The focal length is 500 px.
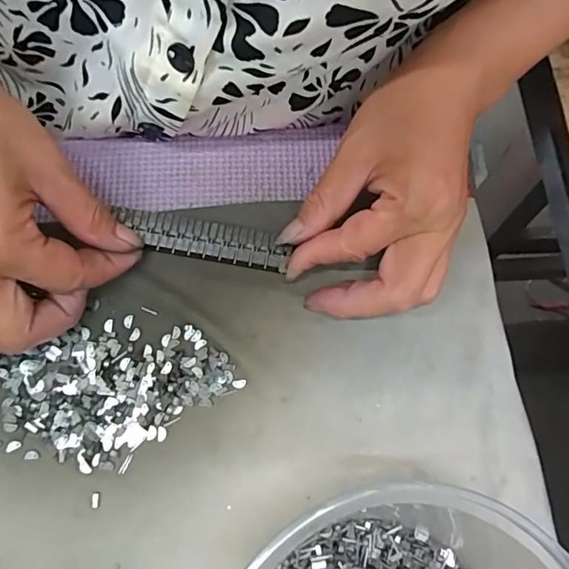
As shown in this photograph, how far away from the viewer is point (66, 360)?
9.41 inches

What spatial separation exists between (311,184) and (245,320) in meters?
0.087

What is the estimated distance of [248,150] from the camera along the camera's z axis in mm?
287

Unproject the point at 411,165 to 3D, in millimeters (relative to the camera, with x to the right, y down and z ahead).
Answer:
(54, -50, 212)

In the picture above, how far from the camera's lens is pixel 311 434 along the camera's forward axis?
23.8 centimetres

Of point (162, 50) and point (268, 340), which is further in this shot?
point (268, 340)

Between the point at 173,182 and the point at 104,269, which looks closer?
the point at 104,269

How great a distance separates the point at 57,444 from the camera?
22.8 cm

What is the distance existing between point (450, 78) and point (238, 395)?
0.584 ft

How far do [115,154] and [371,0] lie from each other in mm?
166

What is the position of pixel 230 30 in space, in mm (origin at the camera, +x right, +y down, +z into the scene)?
(-22, -101, 199)

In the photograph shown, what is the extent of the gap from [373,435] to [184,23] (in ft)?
0.661

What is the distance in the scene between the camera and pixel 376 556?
22.0 cm

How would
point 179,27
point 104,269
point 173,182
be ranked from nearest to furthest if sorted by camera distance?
point 179,27 → point 104,269 → point 173,182

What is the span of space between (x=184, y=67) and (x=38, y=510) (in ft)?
0.668

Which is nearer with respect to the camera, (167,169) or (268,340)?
(268,340)

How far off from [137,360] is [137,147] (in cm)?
12.2

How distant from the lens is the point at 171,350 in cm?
24.7

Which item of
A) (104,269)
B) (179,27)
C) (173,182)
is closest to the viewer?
(179,27)

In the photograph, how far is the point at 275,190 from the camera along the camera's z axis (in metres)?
0.281

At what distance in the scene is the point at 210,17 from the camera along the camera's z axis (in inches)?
7.65

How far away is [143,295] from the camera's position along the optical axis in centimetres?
25.4

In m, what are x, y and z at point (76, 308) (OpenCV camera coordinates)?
(-0.096, 0.011, 0.232)
